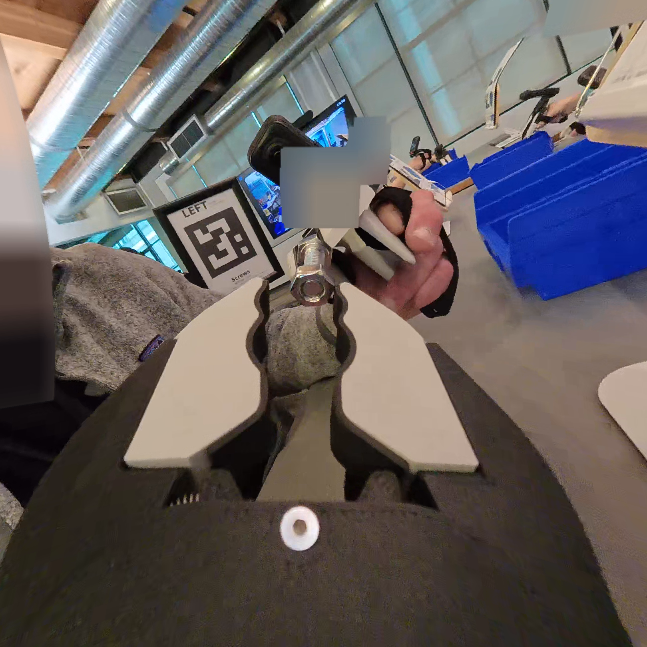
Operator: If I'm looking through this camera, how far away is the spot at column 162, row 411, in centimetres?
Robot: 7.2 centimetres.
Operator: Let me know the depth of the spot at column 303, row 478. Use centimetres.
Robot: 31.0 centimetres.
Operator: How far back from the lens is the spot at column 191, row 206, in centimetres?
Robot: 80.6 centimetres.
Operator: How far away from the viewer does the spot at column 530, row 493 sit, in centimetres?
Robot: 6.4 centimetres.
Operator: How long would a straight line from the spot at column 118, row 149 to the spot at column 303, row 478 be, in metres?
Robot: 4.541 metres.
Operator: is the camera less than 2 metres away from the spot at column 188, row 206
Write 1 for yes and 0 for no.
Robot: 1
